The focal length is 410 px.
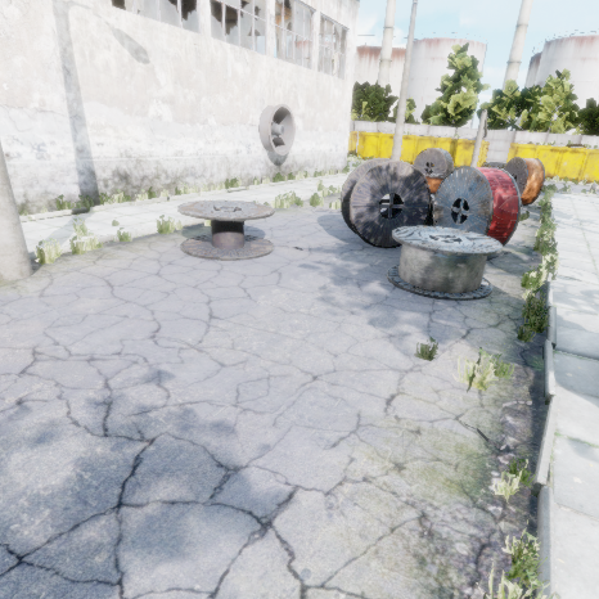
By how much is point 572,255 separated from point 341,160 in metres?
18.7

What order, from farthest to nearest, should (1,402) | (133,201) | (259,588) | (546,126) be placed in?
(546,126)
(133,201)
(1,402)
(259,588)

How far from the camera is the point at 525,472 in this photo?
330 centimetres

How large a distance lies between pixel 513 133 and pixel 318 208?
34.8 metres

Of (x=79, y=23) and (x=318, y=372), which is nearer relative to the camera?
(x=318, y=372)

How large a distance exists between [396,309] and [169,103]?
12.1 meters

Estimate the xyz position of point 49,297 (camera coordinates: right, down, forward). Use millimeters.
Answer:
(-3806, -19, 6655)

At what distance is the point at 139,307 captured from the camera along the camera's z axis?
6421 mm

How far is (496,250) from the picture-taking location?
7.12m

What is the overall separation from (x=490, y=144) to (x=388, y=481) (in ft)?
149

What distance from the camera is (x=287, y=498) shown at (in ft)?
10.5

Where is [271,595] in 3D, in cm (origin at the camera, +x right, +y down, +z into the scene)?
(-16, 184, 252)

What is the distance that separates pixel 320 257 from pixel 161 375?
529 centimetres

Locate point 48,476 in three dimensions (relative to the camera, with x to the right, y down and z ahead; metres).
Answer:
(-1.97, 1.40, 3.39)

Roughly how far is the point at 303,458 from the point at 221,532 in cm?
93

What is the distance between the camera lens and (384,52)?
7045 cm

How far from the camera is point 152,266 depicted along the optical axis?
8.21 metres

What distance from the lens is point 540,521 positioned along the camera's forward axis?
9.50 ft

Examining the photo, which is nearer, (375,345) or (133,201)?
(375,345)

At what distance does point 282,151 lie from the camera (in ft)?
66.3

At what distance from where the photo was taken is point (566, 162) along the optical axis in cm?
3234

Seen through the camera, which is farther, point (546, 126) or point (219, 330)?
point (546, 126)

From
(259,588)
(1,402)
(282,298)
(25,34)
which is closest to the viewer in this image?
(259,588)
